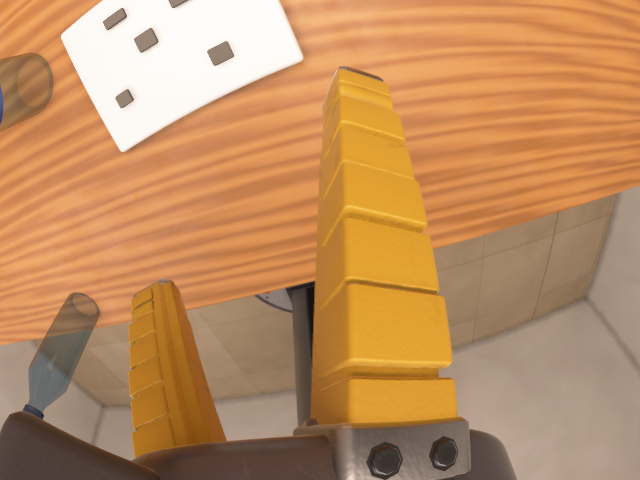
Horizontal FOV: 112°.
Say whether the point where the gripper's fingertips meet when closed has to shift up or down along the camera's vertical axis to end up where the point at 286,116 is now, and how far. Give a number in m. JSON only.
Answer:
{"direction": "up", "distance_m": 0.132}

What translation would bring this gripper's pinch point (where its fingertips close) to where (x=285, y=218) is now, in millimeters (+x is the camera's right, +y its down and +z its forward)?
(-31, -32, 242)

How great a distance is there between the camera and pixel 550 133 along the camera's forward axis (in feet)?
1.123

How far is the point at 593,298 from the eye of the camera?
1.650 metres

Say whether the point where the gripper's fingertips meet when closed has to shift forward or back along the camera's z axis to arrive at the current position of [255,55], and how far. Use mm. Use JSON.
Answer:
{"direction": "forward", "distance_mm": 128}

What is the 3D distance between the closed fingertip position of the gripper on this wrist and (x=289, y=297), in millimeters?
967

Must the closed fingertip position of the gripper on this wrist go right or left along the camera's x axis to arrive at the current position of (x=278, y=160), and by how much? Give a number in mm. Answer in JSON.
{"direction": "left", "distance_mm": 35}

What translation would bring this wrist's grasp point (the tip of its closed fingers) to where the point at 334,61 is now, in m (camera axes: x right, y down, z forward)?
(0.024, -0.181, 0.147)

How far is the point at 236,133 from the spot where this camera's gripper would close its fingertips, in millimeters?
227

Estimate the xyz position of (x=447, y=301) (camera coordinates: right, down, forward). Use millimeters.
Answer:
(644, 311, 1554)

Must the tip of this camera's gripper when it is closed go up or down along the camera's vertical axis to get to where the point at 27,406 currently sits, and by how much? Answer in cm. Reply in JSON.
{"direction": "down", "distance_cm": 20.4}

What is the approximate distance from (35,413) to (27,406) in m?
0.017

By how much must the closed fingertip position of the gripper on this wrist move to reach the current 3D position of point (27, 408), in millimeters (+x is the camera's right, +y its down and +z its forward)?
(-356, 204, 113)

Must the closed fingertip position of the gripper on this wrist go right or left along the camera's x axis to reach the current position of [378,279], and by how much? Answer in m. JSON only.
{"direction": "right", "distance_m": 0.018}

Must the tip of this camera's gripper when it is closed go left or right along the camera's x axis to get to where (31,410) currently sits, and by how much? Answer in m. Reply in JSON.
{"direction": "left", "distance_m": 0.349}

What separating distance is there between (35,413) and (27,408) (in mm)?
13

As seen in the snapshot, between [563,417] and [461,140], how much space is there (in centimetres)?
177.6

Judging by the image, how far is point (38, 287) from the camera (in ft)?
1.333

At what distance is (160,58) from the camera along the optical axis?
0.257 meters
